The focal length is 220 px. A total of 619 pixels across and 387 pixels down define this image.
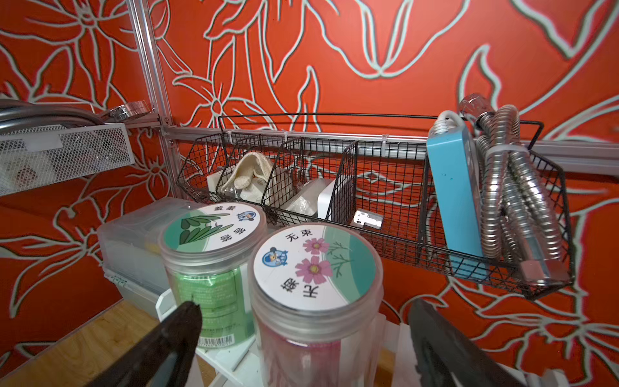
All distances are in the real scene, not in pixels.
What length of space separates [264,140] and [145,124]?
0.382 metres

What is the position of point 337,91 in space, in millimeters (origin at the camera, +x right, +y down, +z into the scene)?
(65, -170, 405)

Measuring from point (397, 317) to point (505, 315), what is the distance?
0.616 feet

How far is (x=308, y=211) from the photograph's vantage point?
1.077 feet

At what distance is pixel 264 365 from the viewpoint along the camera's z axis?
13.6 centimetres

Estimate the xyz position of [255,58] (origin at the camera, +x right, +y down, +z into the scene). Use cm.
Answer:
(-10.1, -25.9, 46.3)

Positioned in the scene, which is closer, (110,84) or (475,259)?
(475,259)

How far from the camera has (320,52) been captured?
15.61 inches

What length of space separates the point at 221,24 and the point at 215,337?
55.2 cm

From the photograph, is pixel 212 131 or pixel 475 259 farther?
pixel 212 131

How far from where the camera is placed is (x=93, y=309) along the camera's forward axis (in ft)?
1.920

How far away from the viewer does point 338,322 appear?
4.16 inches

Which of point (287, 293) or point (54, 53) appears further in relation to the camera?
point (54, 53)

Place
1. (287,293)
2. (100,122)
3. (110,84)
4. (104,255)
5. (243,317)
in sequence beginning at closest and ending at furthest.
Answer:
1. (287,293)
2. (243,317)
3. (100,122)
4. (104,255)
5. (110,84)

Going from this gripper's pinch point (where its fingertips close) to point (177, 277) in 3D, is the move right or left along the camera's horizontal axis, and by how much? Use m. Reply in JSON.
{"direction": "left", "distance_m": 0.092}

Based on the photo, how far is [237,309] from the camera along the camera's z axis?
0.550 ft

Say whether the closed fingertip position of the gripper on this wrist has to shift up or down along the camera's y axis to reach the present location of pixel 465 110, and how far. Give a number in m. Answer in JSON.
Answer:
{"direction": "up", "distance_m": 0.135}

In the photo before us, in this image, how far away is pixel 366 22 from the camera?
35.0 cm

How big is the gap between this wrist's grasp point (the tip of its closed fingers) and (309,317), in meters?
0.013

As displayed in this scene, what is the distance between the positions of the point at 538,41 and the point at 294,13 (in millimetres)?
359

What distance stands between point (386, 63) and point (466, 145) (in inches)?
8.16

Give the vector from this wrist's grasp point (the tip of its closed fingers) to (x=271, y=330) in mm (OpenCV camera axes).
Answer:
(-18, 20, 22)

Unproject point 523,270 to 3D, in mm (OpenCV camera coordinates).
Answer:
(157, 54, 154)

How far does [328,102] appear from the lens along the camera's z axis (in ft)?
1.375

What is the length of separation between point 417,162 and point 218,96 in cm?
47.6

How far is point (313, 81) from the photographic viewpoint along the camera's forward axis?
420 millimetres

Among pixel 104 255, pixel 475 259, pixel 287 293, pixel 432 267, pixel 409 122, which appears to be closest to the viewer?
pixel 287 293
